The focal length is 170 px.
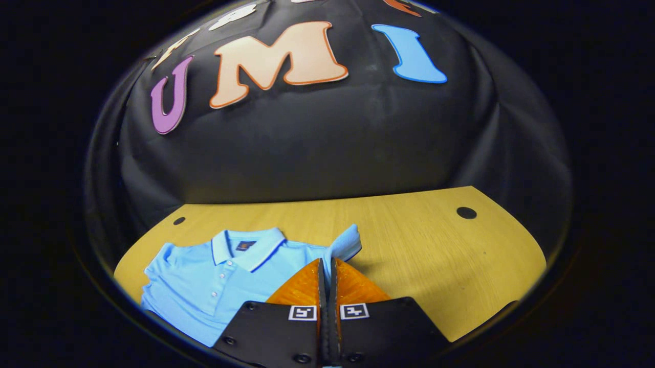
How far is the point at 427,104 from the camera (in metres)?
0.317

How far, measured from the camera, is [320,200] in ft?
1.479

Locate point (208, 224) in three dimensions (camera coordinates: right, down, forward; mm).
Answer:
(-334, 113, 358)

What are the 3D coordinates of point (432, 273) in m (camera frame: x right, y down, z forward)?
(0.155, 0.145, 0.176)

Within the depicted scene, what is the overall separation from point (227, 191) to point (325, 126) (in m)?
0.359

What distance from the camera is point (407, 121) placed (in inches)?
13.51

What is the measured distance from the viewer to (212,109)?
309 mm

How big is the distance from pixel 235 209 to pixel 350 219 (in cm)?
33.8

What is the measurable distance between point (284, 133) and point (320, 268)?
13.47 inches

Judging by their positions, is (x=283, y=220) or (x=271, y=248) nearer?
(x=271, y=248)

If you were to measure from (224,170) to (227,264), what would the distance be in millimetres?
300

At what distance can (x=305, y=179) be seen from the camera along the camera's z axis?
421 mm

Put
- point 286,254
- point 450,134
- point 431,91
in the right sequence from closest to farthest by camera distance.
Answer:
point 286,254, point 431,91, point 450,134

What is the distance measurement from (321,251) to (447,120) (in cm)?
49.3

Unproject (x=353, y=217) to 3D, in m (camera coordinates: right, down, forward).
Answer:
(0.057, 0.073, 0.352)

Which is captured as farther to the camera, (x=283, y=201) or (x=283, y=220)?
(x=283, y=201)

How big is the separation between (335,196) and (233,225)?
11.41 inches

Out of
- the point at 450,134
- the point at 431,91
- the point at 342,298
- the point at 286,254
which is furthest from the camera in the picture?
the point at 450,134

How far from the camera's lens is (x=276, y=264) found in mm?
239

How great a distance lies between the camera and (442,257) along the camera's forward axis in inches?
7.79

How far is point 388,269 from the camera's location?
8.13 inches

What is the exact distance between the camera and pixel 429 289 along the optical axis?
0.497 feet

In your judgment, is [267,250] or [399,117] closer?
[267,250]
